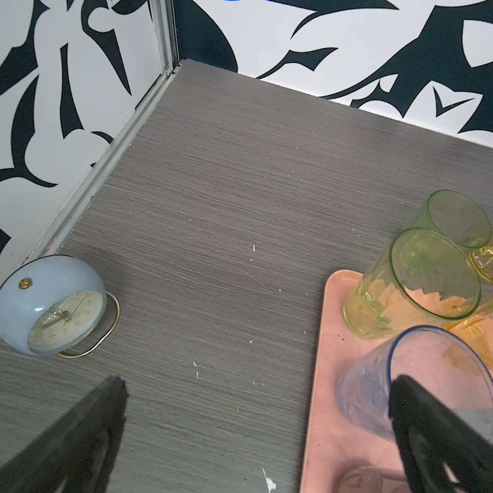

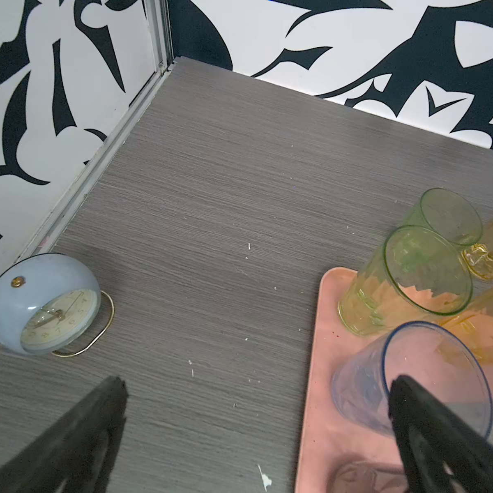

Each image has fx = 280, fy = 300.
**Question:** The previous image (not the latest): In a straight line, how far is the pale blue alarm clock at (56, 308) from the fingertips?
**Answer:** Looks like 24.4 centimetres.

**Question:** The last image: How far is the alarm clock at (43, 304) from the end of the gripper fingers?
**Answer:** It's 23.7 centimetres.

